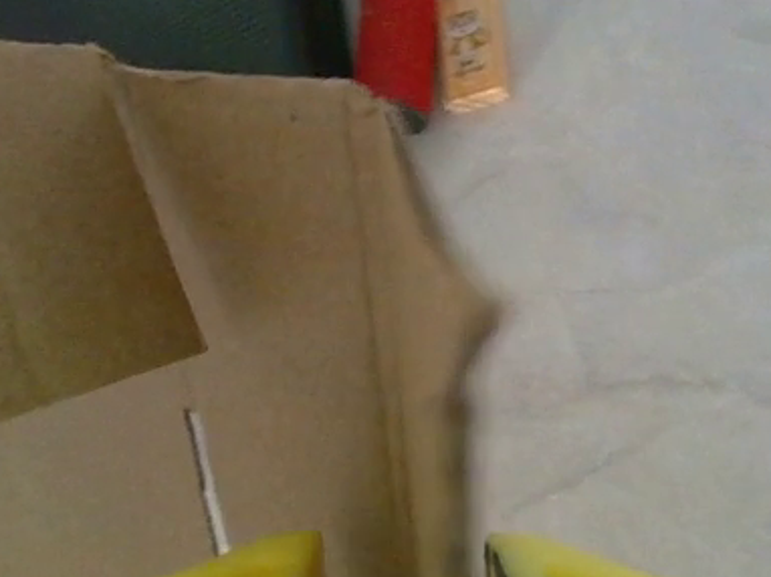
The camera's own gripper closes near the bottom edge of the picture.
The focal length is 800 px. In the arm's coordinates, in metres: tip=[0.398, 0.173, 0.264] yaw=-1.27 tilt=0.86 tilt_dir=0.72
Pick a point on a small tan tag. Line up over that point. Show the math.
Small tan tag: pixel (471, 47)
Where the gripper would land: (684, 536)
Gap right in the picture ≈ -0.070 m
Gap up in the picture ≈ 0.227 m
Picture right, in the arm's axes = (cos(yaw), sin(yaw)) = (cos(-1.27), sin(-1.27)) = (0.296, -0.955)
Picture up, in the arm's axes = (-sin(yaw), cos(yaw)) = (0.955, 0.296)
Move = gap right * picture right + gap up * picture up = -0.070 * (0.296, -0.955) + 0.227 * (0.955, 0.296) = (0.196, 0.134) m
Target = tip + move = (0.398, 0.173) + (0.196, 0.134) = (0.594, 0.307) m
Distance to move = sqrt(0.196^2 + 0.134^2) = 0.237 m
Lined up before moving (within 0.02 m)? 0.237 >= 0.02, so no
